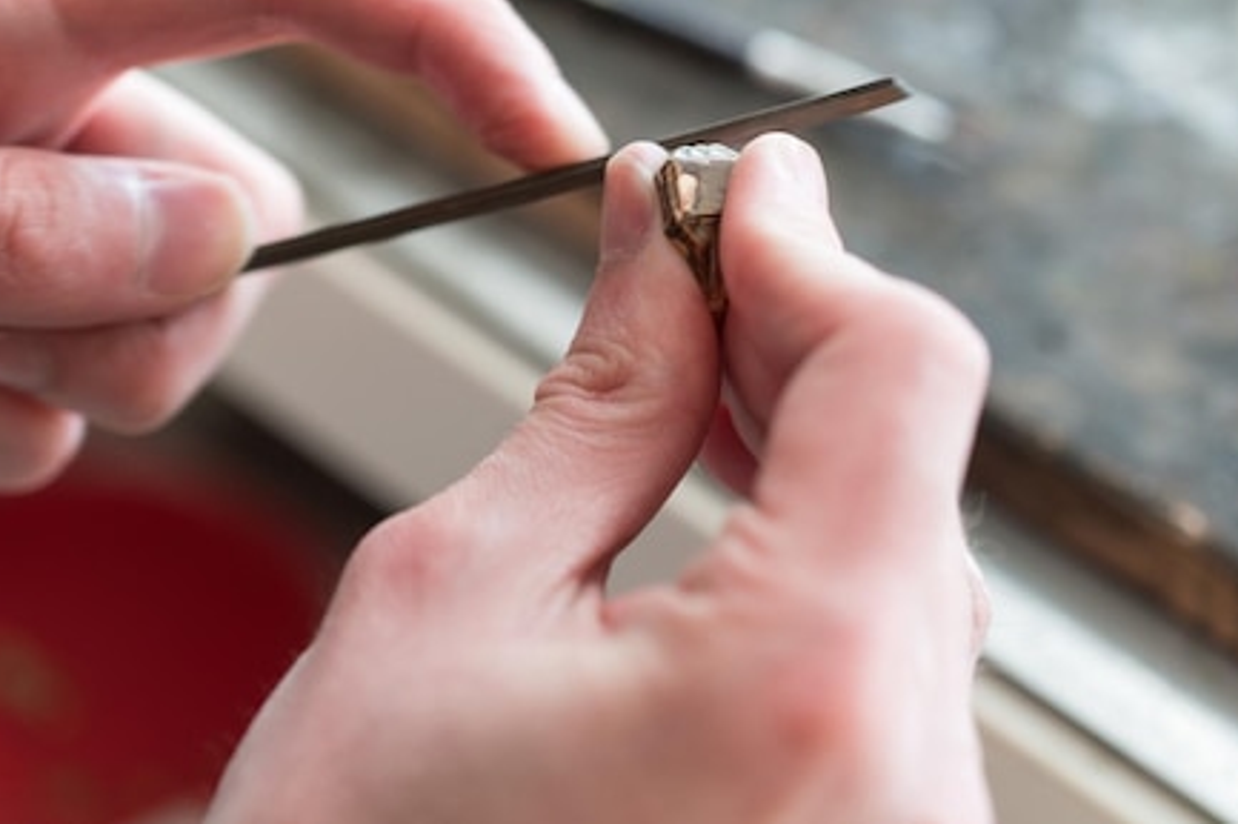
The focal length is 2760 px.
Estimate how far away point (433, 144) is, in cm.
44.3
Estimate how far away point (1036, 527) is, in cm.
39.4
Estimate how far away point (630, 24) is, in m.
0.451
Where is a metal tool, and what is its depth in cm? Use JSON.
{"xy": [570, 175], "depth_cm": 34.3}
